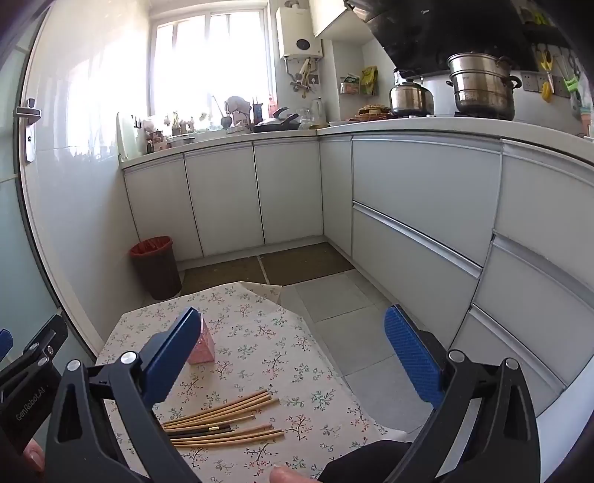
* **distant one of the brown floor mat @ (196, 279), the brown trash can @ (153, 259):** the brown floor mat
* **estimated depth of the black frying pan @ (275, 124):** 129.4 centimetres
